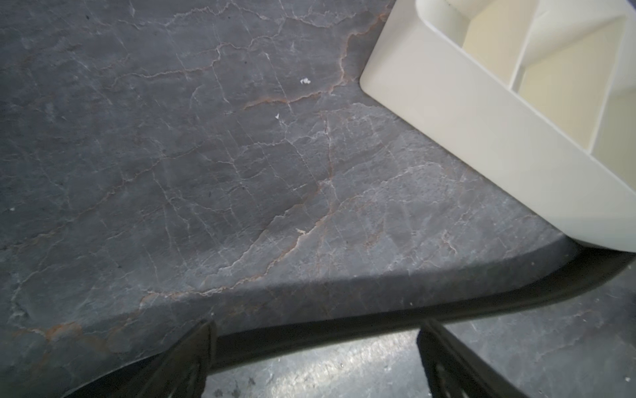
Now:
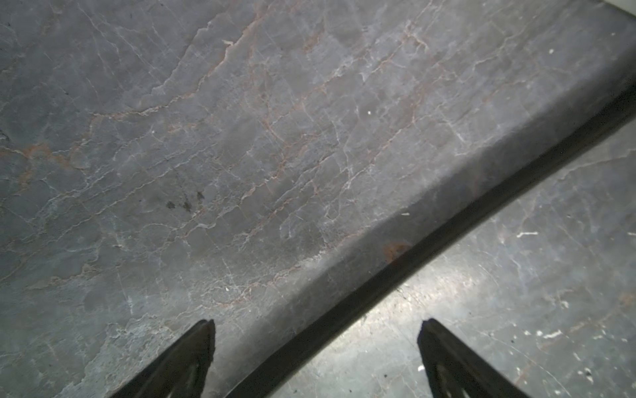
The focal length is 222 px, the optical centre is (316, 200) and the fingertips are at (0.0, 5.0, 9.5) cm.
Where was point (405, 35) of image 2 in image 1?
[442, 241]
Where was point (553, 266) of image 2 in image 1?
out of view
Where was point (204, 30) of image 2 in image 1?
[281, 217]
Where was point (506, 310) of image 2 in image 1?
out of view
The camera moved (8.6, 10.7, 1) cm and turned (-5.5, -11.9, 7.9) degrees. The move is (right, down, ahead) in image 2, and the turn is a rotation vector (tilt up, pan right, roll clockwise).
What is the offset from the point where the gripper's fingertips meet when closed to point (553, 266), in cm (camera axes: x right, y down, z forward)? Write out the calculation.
Match in image 1: out of view, so can't triangulate
Depth ≈ 16.3 cm
Right of the camera ≈ 17.5 cm
Down from the camera ≈ 4.5 cm
From the fingertips = (right, down, depth) − fingertips = (17.5, 4.5, 16.3) − (0.0, 5.0, 9.5) = (17.5, -0.5, 6.8) cm
Would the fingertips close on that exact spot? no
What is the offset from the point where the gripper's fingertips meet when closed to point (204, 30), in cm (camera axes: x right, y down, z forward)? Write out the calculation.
Match in image 1: (281, 217)
Lens distortion: small
With the camera's turn undone = (281, 217) rotated by (5.5, 11.9, -7.9) degrees = (328, 197)
Parallax in y = 197 − 30 = 167 px
Pixels from centre = 197 − 200 = -3 px
Depth = (focal length × move down − pixels from centre × move ahead) ÷ parallax = (222 × 10.7 − (-3) × 1) ÷ 167 = (2375.4 − (-3)) ÷ 167 = 2378.4 ÷ 167 = 14.2 cm
Right of the camera ≈ -7.1 cm
Down from the camera ≈ -10.2 cm
From the fingertips = (right, down, depth) − fingertips = (-7.1, -10.2, 14.2) − (0.0, 5.0, 9.5) = (-7.1, -15.2, 4.7) cm
Would the fingertips close on that exact spot? no
